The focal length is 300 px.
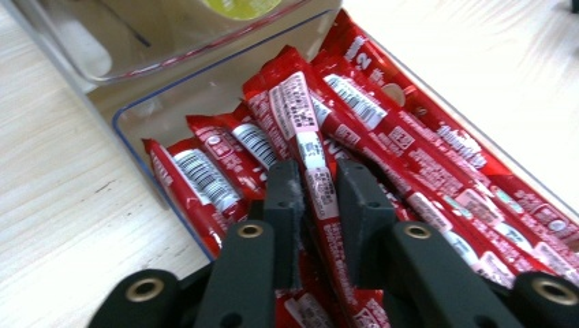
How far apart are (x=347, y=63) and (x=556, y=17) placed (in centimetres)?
32.6

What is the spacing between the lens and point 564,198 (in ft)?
0.641

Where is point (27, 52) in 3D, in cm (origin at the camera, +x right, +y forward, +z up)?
(-21.0, 23.6, 9.0)

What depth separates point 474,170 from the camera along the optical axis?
12.2 centimetres

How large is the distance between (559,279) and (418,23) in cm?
29.4

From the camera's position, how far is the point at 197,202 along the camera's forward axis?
0.109 metres

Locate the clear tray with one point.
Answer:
[137, 119]

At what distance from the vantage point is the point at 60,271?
0.154 m

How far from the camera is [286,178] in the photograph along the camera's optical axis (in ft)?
0.289

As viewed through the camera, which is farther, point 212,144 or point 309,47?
point 309,47

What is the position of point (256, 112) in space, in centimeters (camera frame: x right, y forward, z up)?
(-1.4, 12.2, 2.1)

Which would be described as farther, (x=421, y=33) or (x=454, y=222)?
(x=421, y=33)

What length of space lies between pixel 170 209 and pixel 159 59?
0.103 metres

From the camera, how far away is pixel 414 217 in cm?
11.0

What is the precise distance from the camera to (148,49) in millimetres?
92

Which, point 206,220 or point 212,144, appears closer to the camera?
point 206,220

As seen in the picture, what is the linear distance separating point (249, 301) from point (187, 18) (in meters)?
0.082

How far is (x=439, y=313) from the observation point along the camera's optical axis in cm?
4.8
